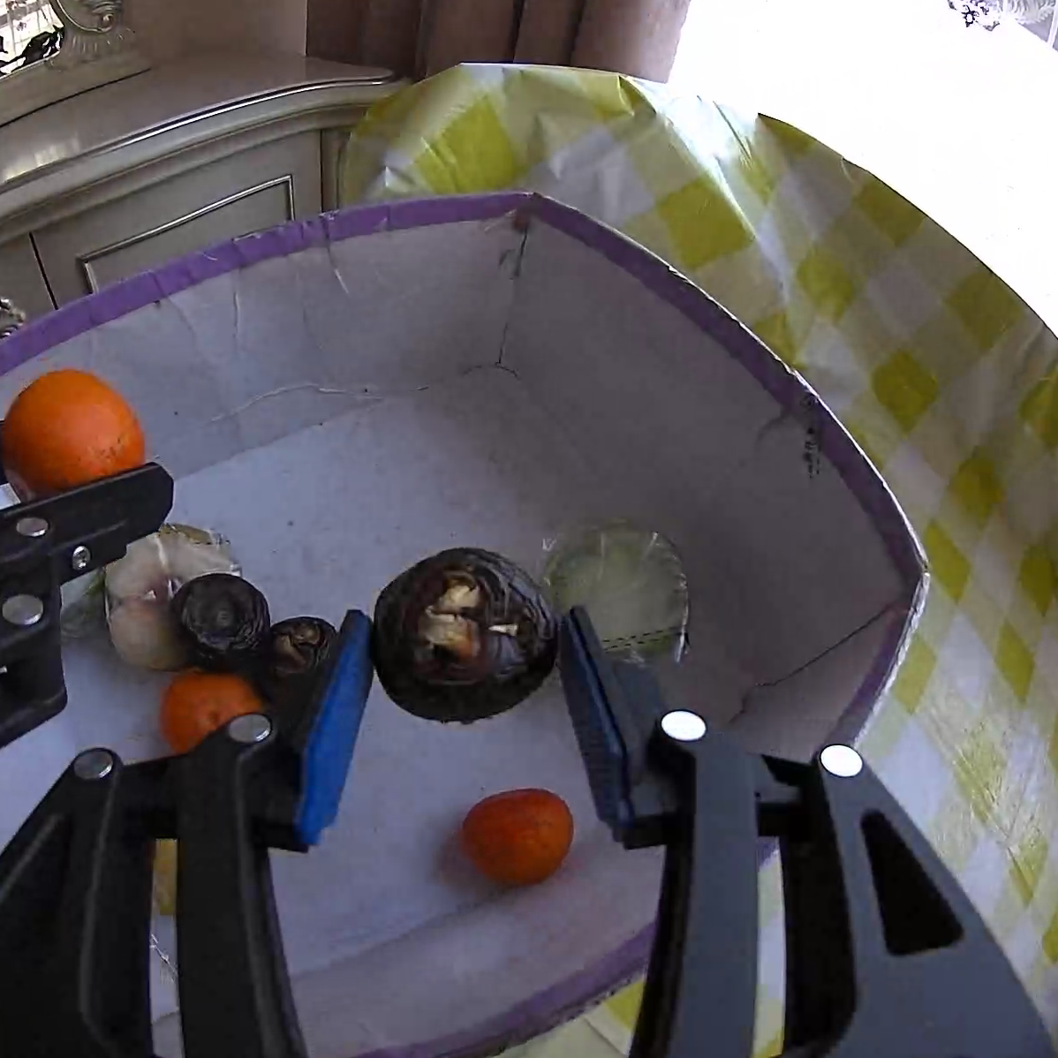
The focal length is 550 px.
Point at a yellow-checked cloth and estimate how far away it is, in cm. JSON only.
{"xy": [802, 230], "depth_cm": 34.8}
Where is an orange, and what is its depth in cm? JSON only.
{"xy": [65, 434], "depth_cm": 10.1}
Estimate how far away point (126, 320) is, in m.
0.185
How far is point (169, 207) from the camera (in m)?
0.363
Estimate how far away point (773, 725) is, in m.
0.163
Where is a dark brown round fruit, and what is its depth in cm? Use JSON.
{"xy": [463, 629], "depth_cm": 10.7}
